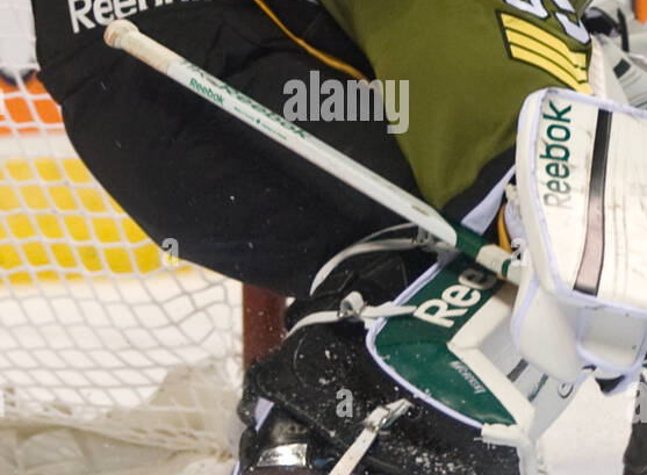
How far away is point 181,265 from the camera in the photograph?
6.26m

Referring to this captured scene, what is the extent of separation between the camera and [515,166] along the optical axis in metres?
4.09

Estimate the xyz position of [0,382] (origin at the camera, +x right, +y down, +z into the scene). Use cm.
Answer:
(-51, 23, 603)

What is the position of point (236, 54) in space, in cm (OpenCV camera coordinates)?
(-11, -23, 484)

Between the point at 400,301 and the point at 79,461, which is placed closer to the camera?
the point at 400,301

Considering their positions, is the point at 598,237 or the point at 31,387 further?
the point at 31,387

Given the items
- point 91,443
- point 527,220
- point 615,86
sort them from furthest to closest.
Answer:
point 91,443
point 615,86
point 527,220

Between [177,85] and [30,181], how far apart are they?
4.48 ft

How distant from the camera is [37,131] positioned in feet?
22.0

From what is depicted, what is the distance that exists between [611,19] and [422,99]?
130cm

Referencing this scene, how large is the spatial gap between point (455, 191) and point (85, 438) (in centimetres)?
147

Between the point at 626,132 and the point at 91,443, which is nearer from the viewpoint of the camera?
the point at 626,132

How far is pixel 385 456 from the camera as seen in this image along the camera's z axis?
4.38 meters

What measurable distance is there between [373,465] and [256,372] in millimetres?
221

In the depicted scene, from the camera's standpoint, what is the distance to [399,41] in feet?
13.9

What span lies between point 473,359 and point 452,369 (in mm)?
27

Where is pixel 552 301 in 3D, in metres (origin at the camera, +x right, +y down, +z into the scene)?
(0.24, 0.07, 4.02)

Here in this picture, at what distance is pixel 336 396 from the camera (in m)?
4.42

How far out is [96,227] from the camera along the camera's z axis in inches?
264

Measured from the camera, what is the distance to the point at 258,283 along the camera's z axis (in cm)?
505

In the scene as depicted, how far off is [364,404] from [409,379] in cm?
15

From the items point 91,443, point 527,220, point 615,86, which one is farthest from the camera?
point 91,443

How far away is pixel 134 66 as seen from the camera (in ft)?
16.2
